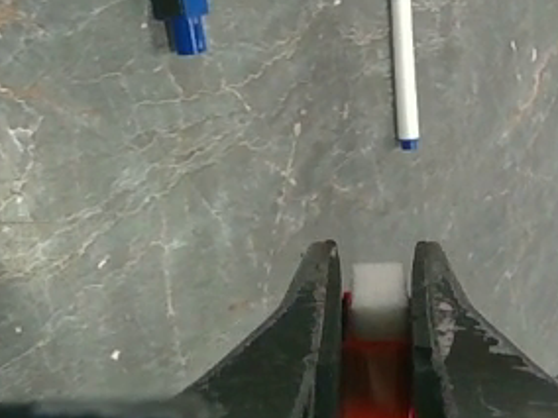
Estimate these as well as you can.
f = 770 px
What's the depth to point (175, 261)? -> The estimated depth of point (175, 261) from the camera is 244 mm.
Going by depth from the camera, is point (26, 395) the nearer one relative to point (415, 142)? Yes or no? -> Yes.
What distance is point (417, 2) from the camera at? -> In camera coordinates, point (417, 2) has a depth of 370 mm.
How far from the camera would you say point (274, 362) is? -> From the viewpoint of this photo, point (274, 362) is 89 mm away.
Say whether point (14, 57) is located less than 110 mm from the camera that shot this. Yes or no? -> No.
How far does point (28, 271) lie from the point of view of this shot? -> Along the camera's viewing axis, point (28, 271) is 202 mm out.
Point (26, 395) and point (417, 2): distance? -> The 3D distance between point (26, 395) and point (417, 2) comes to 258 mm.
